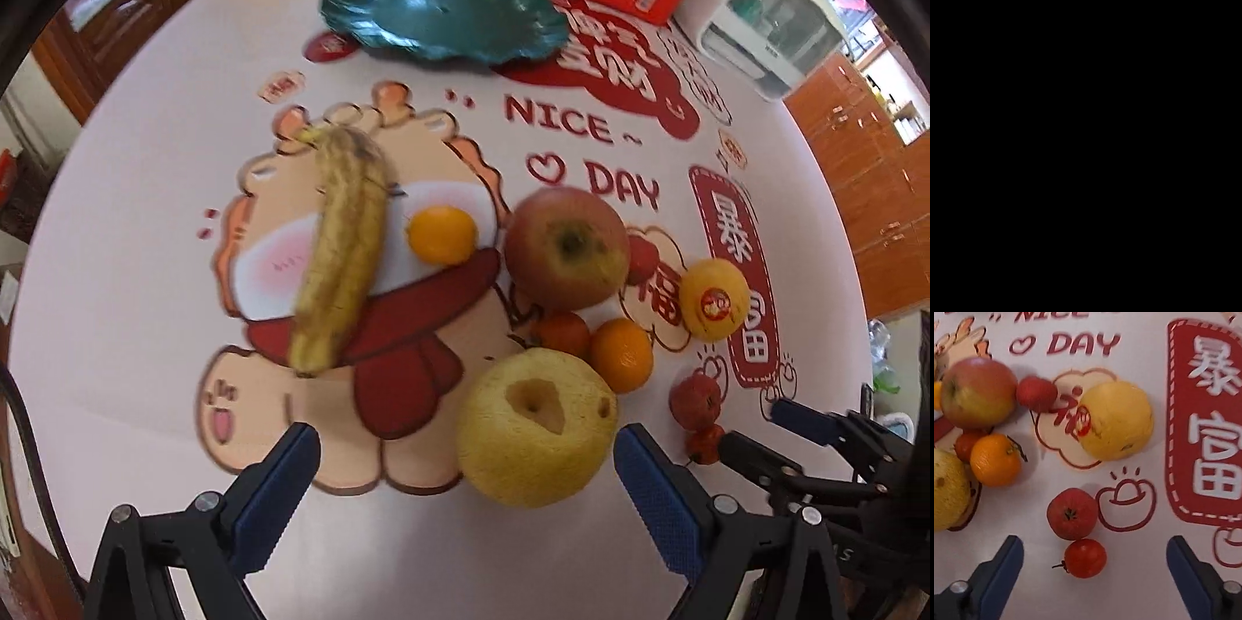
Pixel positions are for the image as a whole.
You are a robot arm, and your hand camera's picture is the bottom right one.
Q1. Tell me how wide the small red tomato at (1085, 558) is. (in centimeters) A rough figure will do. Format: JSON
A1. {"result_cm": 3}

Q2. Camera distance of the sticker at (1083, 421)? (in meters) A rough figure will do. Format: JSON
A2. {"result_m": 0.14}

